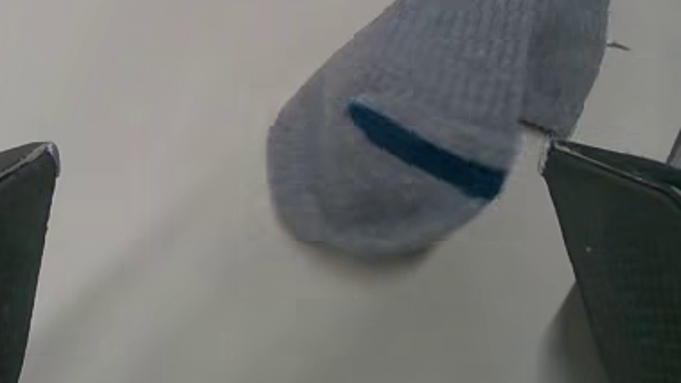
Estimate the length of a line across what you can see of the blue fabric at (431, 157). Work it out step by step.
Actual size ≈ 3.9 cm
Edges: (353, 120), (500, 190)
Size in the image = √((500 − 353)² + (190 − 120)²) = 163 px
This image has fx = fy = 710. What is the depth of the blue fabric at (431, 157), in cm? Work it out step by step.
Depth = focal length × actual size / size in the image = 710 × 3.9 / 163 = 17.0 cm
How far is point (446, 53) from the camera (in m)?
0.175
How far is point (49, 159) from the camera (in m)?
0.100
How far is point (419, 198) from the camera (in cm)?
17.4
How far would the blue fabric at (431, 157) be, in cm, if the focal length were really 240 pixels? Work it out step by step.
Depth = focal length × actual size / size in the image = 240 × 3.9 / 163 = 5.7 cm
